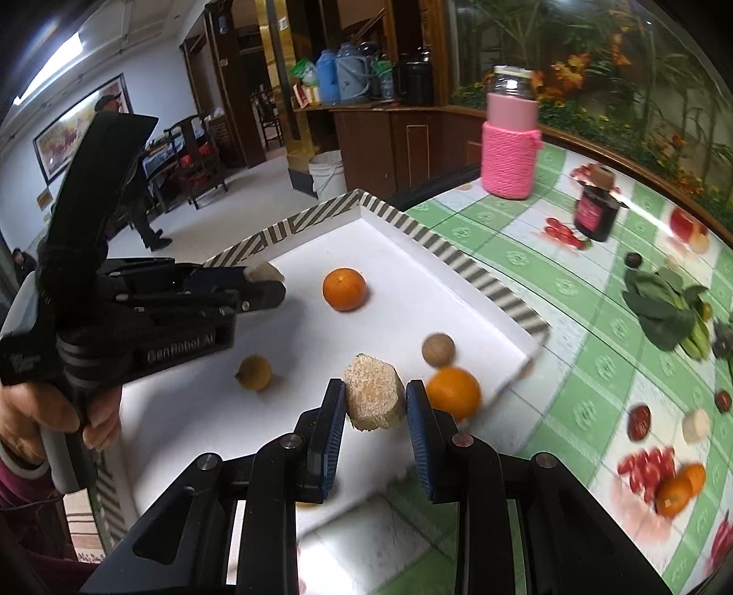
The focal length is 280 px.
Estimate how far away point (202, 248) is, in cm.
177.3
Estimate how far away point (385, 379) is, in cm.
11.5
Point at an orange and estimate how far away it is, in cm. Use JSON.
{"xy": [454, 391], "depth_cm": 14.1}
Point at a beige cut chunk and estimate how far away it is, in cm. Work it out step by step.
Location: (375, 391)
Edges: (371, 357), (378, 427)
Size in pixels = √((378 − 371)² + (427 − 357)²) = 70 px
Actual size ≈ 3.0 cm
Distance = focal length × actual size ÷ size in pixels = 280 × 3.0 ÷ 70 = 12.0 cm
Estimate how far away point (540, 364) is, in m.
0.18
